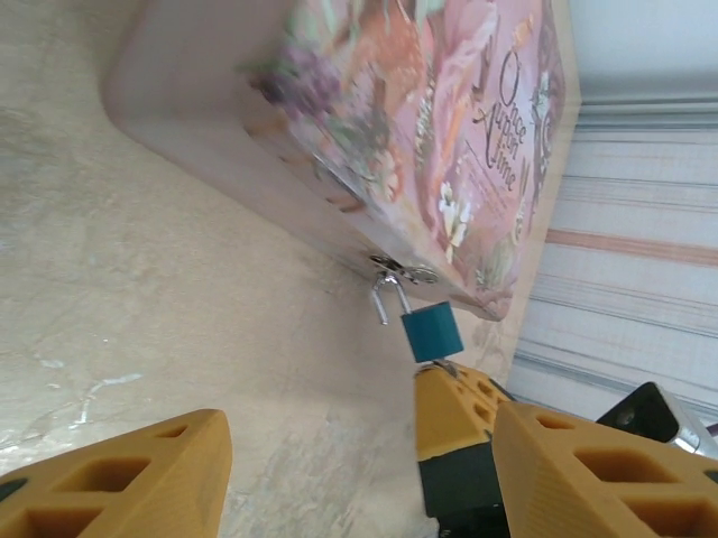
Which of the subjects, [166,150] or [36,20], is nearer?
[36,20]

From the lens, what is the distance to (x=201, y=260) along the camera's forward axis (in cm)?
19.1

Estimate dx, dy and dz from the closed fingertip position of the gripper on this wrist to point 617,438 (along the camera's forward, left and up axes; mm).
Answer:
(-21, -43, 5)

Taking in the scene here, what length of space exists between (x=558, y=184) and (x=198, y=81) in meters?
0.728

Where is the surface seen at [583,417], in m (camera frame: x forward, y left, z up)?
(0.671, -0.355, -0.234)

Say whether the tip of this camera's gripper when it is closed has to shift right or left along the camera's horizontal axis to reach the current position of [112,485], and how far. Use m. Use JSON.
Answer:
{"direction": "left", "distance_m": 0.041}

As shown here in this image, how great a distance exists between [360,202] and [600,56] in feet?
2.758

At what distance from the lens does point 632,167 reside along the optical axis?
75.0 cm

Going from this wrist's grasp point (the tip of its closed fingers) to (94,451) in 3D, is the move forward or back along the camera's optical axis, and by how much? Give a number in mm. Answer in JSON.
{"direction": "back", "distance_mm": 21}

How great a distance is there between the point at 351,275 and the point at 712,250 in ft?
2.164

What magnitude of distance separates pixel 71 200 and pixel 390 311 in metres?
0.234

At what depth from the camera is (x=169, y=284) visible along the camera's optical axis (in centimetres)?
18.1

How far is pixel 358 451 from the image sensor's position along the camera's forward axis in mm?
336

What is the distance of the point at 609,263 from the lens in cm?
72.0

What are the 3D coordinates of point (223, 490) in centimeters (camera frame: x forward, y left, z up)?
(9.1, 2.7, -4.7)

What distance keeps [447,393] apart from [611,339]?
60.5 centimetres

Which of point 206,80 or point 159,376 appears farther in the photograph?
point 159,376

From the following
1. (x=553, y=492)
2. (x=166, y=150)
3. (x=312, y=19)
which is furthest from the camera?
(x=166, y=150)

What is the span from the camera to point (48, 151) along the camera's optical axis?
0.452 ft

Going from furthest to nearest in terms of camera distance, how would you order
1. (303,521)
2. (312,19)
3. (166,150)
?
(303,521) → (166,150) → (312,19)

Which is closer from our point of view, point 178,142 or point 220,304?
point 178,142

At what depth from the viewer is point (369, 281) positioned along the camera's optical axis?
30.4cm

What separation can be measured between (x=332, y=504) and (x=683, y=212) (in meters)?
0.706

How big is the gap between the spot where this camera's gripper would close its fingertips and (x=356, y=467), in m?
0.272

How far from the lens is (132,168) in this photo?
16.0 cm

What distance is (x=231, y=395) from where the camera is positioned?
0.721ft

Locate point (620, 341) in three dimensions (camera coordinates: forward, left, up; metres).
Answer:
(0.677, -0.417, -0.117)
